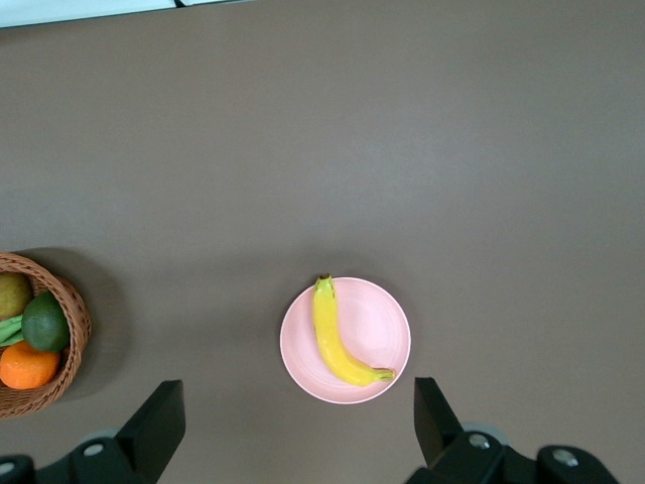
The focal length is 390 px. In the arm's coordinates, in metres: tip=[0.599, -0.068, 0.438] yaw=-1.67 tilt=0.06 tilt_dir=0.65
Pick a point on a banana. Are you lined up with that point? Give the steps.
Banana: pixel (341, 362)
Going straight down, the gripper lands at: (327, 262)
Error right in the image ≈ 0.020 m
Error up in the image ≈ -0.149 m
Image right, in the arm's axes = (cos(yaw), sin(yaw)) = (cos(-1.67), sin(-1.67)) = (-0.099, -0.995)
Image up, in the arm's axes = (-sin(yaw), cos(yaw)) = (0.995, -0.099)
Move = error right × image right + error up × image up = 0.020 × (-0.099, -0.995) + (-0.149) × (0.995, -0.099) = (-0.150, -0.005) m
Target = tip + move = (0.599, -0.068) + (-0.150, -0.005) = (0.449, -0.073) m
Distance to move = √((-0.150)² + (-0.005)²) = 0.150 m
Lined up (within 0.02 m)? 0.150 ≥ 0.02, so no
